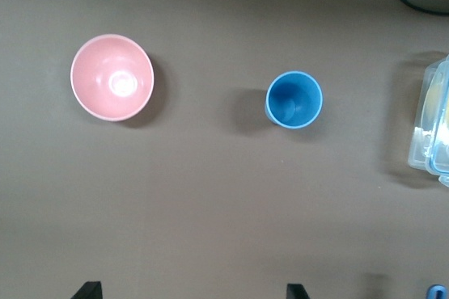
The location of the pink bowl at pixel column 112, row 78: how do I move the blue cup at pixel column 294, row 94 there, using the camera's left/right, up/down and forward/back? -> Left by 31.4 cm, up by 3.3 cm, forward by 1.6 cm.
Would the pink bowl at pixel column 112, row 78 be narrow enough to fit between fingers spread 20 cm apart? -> Yes.
